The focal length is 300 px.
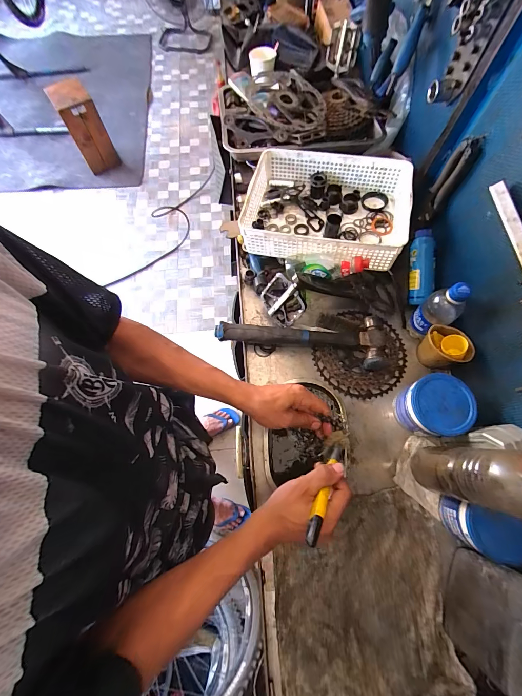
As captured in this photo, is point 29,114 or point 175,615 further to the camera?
point 29,114

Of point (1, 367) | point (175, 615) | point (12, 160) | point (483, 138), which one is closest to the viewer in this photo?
point (1, 367)

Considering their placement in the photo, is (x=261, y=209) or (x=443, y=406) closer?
(x=443, y=406)

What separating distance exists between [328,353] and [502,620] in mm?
449

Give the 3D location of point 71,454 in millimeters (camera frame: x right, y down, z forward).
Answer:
(-145, 81, 229)

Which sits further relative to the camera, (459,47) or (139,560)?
(459,47)

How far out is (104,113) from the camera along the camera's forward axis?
2.03 metres

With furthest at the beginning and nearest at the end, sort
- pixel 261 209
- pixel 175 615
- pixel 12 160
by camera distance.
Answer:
pixel 12 160, pixel 261 209, pixel 175 615

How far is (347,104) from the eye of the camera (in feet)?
2.35

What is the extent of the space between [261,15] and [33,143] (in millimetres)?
1767

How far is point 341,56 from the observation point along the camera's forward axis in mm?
746

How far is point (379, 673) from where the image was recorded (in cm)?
46.2

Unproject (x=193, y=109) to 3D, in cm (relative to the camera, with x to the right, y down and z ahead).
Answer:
(-46.3, -163.9, 206.4)

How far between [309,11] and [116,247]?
52.51 inches

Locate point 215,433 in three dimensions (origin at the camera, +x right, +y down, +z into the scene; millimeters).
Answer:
(-203, 385, 1347)

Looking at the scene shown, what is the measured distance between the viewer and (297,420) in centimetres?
44.9

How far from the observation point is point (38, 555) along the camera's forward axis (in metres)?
0.19

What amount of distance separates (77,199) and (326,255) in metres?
1.88

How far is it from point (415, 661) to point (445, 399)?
0.41 metres

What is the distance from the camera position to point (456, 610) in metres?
0.45

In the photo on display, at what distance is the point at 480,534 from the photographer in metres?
0.44

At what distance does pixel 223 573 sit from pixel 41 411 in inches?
11.35

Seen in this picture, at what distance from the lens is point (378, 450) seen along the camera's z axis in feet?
1.89
